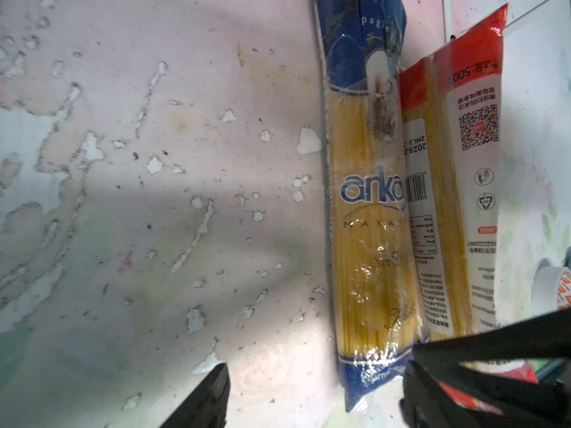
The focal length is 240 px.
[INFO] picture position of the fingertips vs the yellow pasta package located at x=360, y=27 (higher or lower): Lower.
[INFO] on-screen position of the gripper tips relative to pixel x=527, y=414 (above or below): Above.
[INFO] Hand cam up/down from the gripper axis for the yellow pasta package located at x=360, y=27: Up.
